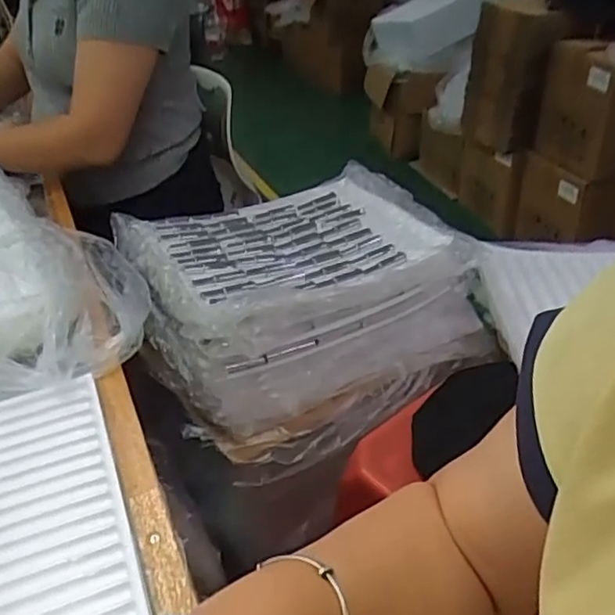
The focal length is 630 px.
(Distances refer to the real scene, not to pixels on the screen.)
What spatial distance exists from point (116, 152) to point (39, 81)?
17.4cm

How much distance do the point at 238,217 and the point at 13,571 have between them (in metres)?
0.704

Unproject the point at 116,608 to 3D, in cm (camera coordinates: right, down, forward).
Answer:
(-12.9, 20.4, 42.4)

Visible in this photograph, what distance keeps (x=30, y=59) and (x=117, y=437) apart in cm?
75.5

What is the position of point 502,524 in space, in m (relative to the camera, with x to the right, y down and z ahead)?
(0.101, 0.112, 0.322)

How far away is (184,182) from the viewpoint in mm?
1126

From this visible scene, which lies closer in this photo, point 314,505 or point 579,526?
point 579,526

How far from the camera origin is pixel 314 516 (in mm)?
983

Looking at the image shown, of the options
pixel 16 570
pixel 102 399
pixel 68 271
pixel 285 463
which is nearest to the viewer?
pixel 16 570

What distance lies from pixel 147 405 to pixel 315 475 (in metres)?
0.270

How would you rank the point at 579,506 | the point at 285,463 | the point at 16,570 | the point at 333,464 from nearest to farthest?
1. the point at 579,506
2. the point at 16,570
3. the point at 285,463
4. the point at 333,464

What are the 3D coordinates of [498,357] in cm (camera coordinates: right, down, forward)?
(31.4, 8.3, 103.1)

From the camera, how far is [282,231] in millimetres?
1016

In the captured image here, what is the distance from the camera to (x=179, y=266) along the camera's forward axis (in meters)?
0.864

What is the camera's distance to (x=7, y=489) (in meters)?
0.515

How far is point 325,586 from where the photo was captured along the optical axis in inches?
11.39

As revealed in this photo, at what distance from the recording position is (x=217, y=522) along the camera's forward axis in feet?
3.123

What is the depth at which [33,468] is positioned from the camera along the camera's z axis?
532 mm

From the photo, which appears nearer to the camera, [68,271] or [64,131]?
[68,271]

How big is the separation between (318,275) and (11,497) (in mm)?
514

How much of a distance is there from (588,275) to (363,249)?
47.9 centimetres

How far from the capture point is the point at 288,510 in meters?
0.963

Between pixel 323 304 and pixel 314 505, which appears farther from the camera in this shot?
pixel 314 505
